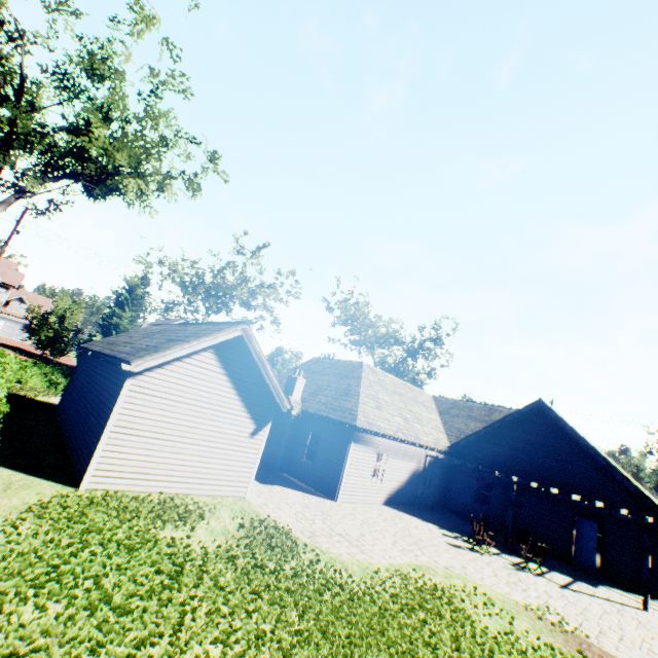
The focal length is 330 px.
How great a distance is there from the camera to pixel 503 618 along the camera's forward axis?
812cm

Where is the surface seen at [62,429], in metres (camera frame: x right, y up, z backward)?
(-10.85, -4.08, -13.38)

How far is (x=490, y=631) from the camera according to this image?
7.33 metres

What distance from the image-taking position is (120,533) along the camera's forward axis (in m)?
7.05

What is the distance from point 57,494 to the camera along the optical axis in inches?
311

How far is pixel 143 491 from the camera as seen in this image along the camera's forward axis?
31.5 feet

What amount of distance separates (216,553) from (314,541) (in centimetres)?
333

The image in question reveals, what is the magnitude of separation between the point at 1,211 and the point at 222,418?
66.2 ft

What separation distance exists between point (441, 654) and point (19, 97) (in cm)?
2784

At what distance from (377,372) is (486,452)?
28.0 feet

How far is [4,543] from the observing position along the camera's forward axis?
5.58 m

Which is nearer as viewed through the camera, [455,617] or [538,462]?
[455,617]

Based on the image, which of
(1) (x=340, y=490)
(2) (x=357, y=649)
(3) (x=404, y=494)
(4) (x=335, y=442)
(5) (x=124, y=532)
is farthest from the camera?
(3) (x=404, y=494)

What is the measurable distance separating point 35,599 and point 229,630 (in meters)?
2.74

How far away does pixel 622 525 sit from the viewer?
15430 mm

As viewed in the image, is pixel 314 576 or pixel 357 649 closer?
pixel 357 649

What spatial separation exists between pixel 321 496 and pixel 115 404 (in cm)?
992

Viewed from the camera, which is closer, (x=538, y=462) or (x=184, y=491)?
(x=184, y=491)

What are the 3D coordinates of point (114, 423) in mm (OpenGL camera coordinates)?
(-5940, -2607, -9117)

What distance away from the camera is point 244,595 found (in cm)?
605

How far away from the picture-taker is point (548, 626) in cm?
847

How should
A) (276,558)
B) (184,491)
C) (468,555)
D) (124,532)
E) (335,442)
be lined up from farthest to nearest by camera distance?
(335,442) > (468,555) > (184,491) > (276,558) > (124,532)

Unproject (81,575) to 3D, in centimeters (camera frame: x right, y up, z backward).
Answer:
(-407, -405, -541)
